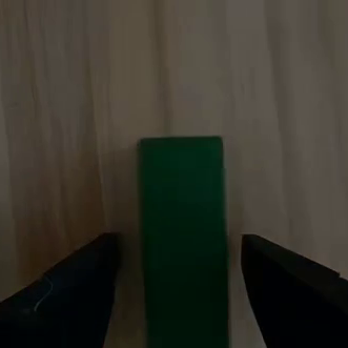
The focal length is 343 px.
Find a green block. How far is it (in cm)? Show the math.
Position in the image: (181, 253)
Endpoints: (142, 259), (227, 256)
Size in the image = sqrt((227 - 142)^2 + (259 - 256)^2) = 85 px
Physical size ≈ 2.3 cm
Depth = focal length * physical size / size in the image = 343 * 2.3 / 85 = 9.3 cm
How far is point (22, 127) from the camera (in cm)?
10.3
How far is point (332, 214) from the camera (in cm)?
11.5
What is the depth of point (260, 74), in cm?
11.1
